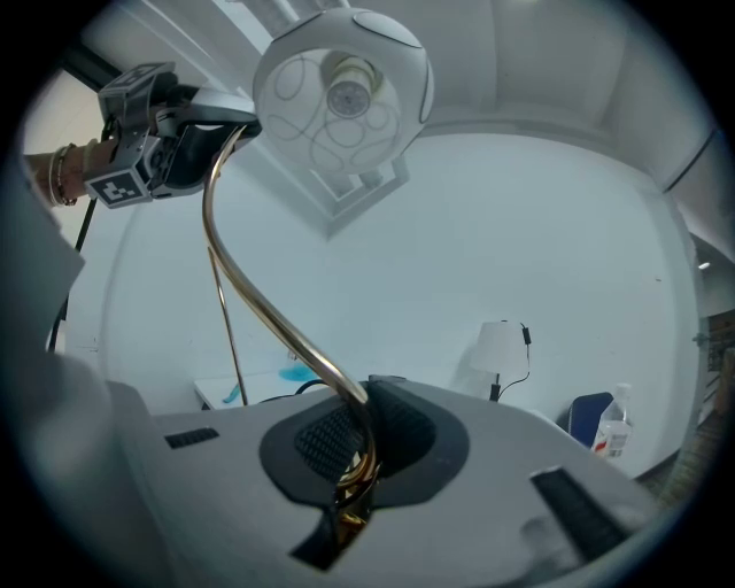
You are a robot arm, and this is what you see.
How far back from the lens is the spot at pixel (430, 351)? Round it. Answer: around 69 cm
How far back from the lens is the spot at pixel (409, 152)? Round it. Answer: around 101 cm
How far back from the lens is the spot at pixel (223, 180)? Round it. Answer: around 50 cm
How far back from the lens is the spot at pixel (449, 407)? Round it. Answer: around 6 cm
